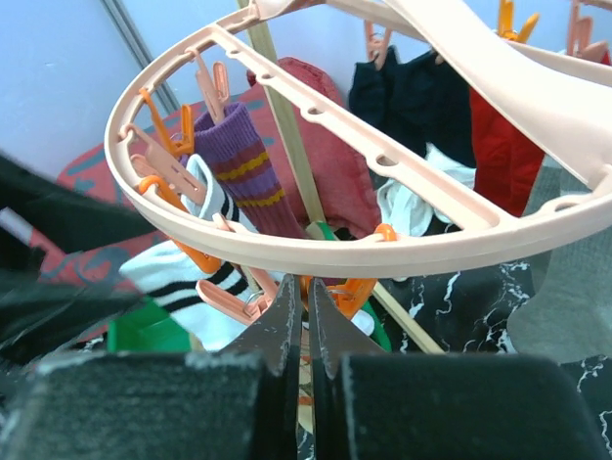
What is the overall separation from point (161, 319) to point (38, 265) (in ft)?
1.312

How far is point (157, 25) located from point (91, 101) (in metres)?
0.222

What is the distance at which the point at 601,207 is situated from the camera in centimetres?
11.6

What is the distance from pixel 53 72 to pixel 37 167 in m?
0.195

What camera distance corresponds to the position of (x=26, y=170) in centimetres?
23.8

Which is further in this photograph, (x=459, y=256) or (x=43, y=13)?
(x=43, y=13)

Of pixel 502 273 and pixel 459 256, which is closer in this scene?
pixel 459 256

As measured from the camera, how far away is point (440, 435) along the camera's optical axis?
0.029m

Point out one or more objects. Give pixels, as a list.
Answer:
- hanger (385, 253)

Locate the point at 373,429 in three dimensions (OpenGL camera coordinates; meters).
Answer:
(0.005, -0.015, -0.029)

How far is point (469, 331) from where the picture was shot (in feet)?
1.668

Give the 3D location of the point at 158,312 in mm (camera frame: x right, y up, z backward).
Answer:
(-242, -136, -627)

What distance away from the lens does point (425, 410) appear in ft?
0.099

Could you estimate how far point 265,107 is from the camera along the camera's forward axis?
662mm

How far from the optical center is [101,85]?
2.836 ft

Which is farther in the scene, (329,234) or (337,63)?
(337,63)

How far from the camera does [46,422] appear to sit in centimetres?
3.1

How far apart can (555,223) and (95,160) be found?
0.749 metres
